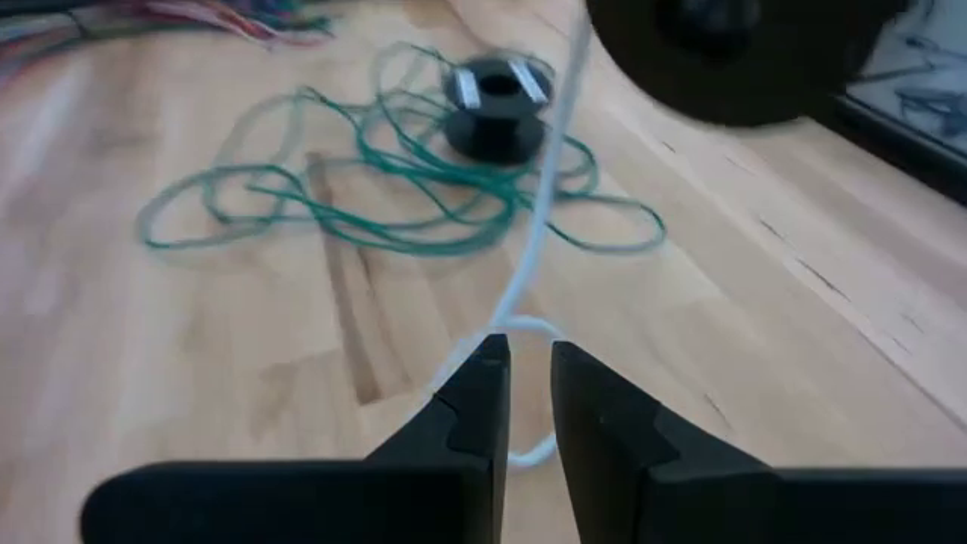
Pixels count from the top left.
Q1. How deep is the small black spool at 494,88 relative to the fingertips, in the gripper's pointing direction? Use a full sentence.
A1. Along the gripper's pointing direction, the small black spool at 494,88 lies ahead of the fingertips by 0.236 m.

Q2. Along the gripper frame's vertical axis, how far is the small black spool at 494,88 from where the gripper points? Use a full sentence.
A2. In the gripper's frame, the vertical correction needed to align with the small black spool at 494,88 is 0.057 m up.

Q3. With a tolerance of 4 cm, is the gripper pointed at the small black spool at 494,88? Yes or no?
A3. No

